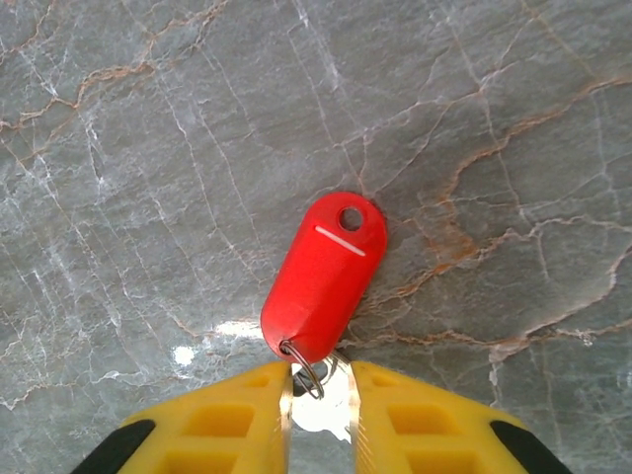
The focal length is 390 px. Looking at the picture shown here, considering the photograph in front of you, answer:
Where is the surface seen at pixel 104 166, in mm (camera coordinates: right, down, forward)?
(-66, -21, 117)

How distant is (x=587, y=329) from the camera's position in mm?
85

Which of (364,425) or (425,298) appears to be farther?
(425,298)

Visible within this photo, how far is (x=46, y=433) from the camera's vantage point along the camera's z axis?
5.97 inches

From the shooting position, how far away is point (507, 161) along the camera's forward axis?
83 millimetres

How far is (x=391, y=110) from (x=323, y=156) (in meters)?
0.020

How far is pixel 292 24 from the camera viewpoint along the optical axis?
9.2cm

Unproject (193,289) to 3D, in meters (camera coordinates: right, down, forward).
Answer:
(-0.038, 0.017, 0.116)

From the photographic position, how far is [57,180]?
0.124 metres

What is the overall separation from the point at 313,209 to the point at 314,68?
3.4 cm

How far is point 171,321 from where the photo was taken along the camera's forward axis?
0.121m

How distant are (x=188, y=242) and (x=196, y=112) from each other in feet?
0.121

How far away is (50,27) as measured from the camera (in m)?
0.113

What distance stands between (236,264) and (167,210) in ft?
0.087

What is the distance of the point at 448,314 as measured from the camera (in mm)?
94

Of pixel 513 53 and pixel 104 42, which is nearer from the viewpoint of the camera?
pixel 513 53

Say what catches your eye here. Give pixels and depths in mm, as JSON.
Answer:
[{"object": "key", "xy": [325, 410], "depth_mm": 109}, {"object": "red plastic tag", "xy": [324, 276], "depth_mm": 95}]

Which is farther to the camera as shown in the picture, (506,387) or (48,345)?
(48,345)
